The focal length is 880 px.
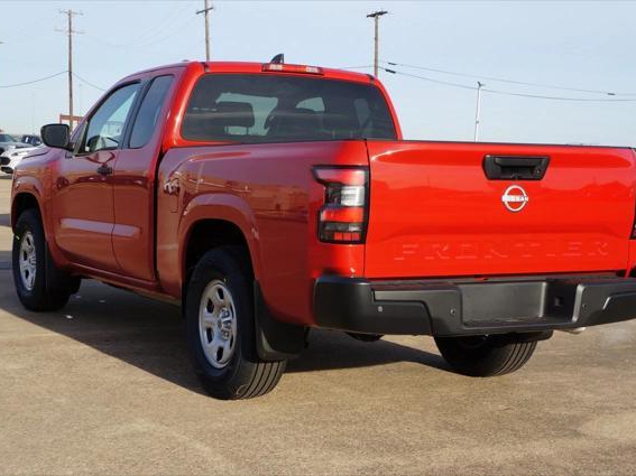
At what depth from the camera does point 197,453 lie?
13.4ft

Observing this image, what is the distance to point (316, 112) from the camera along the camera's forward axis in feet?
20.3

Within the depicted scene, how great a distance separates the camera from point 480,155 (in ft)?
14.0

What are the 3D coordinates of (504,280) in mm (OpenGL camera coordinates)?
(925, -212, -4369)

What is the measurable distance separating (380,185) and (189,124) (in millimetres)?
2097

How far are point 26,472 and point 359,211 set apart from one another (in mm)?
1854

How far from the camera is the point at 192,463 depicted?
13.0 feet

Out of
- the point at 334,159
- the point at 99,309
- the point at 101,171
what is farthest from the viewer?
the point at 99,309

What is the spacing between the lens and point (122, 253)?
602 centimetres

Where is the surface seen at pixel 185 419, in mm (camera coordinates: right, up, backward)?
(-696, -955, -4613)

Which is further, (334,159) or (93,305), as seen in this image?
(93,305)

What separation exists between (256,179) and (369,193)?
0.77m

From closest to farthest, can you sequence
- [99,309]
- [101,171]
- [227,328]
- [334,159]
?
[334,159] → [227,328] → [101,171] → [99,309]

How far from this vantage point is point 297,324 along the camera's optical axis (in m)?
4.34

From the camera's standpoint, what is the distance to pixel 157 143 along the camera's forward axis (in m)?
5.68

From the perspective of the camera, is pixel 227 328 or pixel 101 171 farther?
pixel 101 171

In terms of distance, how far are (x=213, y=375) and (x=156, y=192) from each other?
4.30ft

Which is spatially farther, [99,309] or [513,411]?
[99,309]

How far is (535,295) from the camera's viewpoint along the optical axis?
14.5 feet

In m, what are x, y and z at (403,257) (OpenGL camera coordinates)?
(0.40, -0.09, -4.13)

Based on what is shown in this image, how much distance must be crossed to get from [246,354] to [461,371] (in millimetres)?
1859

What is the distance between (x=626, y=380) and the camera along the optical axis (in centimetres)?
582

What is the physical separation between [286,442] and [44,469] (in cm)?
113
